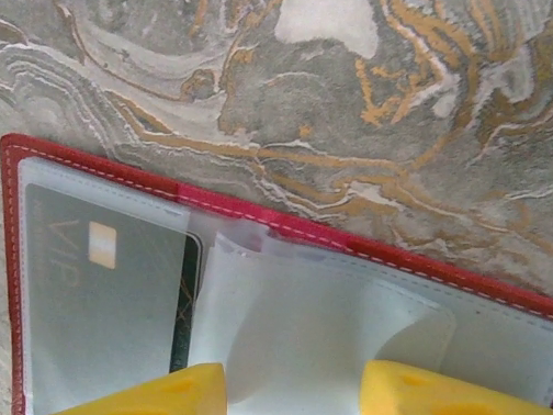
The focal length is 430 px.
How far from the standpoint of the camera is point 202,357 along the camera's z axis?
10.3cm

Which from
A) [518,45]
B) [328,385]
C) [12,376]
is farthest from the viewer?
[12,376]

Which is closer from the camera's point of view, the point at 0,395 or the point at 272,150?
the point at 272,150

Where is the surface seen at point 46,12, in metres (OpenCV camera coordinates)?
(-0.060, -0.051, 0.114)

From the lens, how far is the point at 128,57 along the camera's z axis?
106 mm

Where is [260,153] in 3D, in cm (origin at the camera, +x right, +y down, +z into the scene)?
(-0.3, -1.2, 9.6)

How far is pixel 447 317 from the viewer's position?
3.17 inches

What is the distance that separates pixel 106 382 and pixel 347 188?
87mm

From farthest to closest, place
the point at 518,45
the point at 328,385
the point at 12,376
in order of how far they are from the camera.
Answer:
1. the point at 12,376
2. the point at 328,385
3. the point at 518,45

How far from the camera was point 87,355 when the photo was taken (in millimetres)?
120

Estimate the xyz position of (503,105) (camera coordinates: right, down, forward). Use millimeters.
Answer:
(40, -18, 74)

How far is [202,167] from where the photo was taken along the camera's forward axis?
10.4 centimetres

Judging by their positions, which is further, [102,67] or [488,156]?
[102,67]

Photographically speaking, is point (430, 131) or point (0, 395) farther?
point (0, 395)

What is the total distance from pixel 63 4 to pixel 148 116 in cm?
3.7

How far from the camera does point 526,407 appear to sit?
0.215 ft

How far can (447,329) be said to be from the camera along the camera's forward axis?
81 millimetres

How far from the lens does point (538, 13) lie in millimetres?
69

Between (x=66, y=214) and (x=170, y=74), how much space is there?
4.5 cm

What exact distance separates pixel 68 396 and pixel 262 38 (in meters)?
0.117

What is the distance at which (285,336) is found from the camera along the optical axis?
0.304 feet

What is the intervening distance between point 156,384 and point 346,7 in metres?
0.080

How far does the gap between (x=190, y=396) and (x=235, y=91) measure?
0.205 ft
